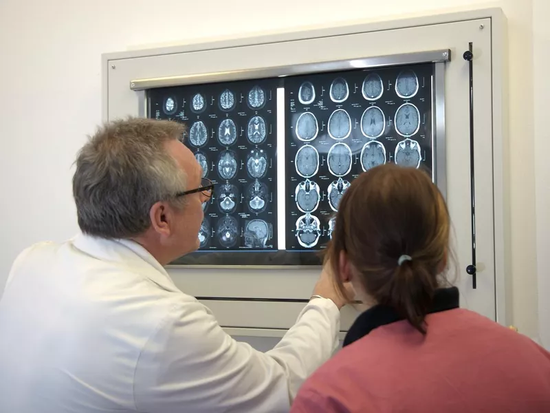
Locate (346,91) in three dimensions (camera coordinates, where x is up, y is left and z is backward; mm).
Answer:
(299, -186, -1490)

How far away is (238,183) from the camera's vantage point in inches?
62.7

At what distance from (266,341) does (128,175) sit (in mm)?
738

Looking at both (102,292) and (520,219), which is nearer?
(102,292)

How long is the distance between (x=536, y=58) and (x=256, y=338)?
105cm

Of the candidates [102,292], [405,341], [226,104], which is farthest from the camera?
[226,104]

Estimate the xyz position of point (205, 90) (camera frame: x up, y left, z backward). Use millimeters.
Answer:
(330, 197, -1627)

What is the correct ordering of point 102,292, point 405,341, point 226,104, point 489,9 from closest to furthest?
point 405,341, point 102,292, point 489,9, point 226,104

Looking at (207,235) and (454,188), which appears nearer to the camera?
(454,188)

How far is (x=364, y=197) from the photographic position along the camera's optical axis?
0.84m

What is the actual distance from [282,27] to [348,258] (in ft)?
3.21

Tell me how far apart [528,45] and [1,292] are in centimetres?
182

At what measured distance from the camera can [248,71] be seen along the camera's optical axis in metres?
1.55

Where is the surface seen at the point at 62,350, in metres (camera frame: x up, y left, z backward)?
(-0.26, 0.38, -1.02)

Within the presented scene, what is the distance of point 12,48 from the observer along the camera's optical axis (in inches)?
77.7

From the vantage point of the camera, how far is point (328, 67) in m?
1.47

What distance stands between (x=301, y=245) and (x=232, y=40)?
591 millimetres

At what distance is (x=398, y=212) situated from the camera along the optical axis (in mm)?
815

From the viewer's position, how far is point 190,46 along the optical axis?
1616 mm

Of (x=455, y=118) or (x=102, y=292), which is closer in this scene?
(x=102, y=292)

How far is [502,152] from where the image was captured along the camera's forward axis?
1340mm

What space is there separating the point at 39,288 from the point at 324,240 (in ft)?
2.34

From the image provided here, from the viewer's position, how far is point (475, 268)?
1.35m
